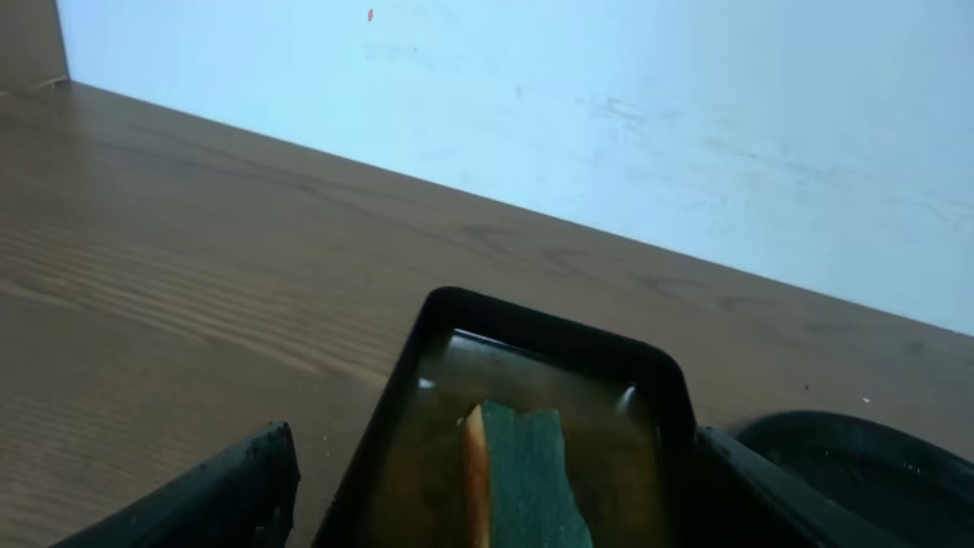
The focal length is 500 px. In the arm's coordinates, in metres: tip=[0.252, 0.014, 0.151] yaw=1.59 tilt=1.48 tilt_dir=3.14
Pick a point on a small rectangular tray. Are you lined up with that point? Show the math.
Small rectangular tray: pixel (492, 350)
Spot straight below the gripper: below the image
Offset right in the image: about 0.044 m
Offset up in the image: about 0.222 m
Image right, in the arm's axes = (cos(yaw), sin(yaw)) = (cos(1.59), sin(1.59)) = (-0.019, 1.000)
Image up, in the arm's axes = (-sin(yaw), cos(yaw)) = (-1.000, -0.019)
Move = offset right * image right + offset up * image up = 0.044 * (-0.019, 1.000) + 0.222 * (-1.000, -0.019) = (-0.223, 0.040) m
New position = tip + move = (0.252, 0.014) + (-0.223, 0.040) = (0.029, 0.054) m
Distance to move = sqrt((-0.223)^2 + 0.040^2) = 0.227 m
Lined up (within 0.02 m)? 0.227 >= 0.02, so no
